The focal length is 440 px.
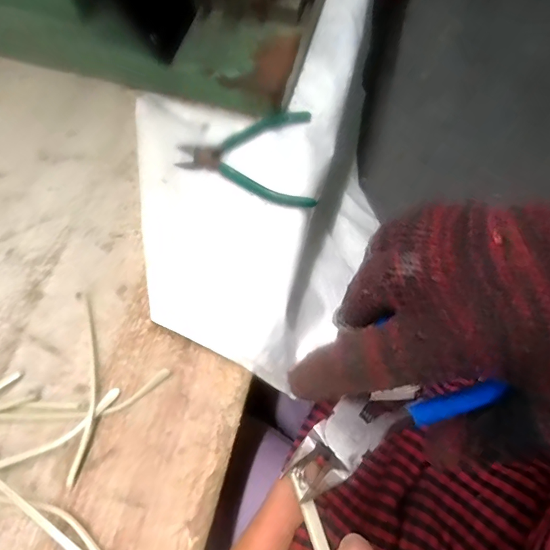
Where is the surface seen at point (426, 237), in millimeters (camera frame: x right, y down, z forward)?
(66, -16, 190)

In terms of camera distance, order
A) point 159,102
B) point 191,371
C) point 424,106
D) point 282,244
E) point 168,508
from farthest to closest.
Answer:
point 424,106 > point 159,102 > point 282,244 > point 191,371 > point 168,508

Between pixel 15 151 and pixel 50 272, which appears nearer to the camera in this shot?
pixel 50 272

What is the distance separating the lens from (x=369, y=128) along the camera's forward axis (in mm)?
1466

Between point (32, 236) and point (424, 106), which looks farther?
point (424, 106)

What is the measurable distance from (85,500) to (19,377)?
0.101 m

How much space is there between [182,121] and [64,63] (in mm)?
144

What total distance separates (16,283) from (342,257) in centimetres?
34.7

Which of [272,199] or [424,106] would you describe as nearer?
[272,199]

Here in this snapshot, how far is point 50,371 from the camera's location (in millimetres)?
324

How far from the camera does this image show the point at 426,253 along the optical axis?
18.3 cm

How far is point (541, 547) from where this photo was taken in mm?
256

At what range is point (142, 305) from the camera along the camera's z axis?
34.6 centimetres

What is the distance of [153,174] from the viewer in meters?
0.367

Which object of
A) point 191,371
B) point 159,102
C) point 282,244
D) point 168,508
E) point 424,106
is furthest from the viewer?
point 424,106

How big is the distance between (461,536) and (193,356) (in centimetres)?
24.6

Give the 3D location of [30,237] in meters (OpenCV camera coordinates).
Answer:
(-0.206, -0.032, 0.367)

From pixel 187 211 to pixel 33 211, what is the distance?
137 millimetres

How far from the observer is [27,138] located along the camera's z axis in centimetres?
40.4

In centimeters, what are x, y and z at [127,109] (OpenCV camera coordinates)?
(-14.1, -15.8, 41.6)

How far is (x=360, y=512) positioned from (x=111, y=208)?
0.334 meters

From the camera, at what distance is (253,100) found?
1.281ft

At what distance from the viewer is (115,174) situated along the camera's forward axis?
15.47 inches
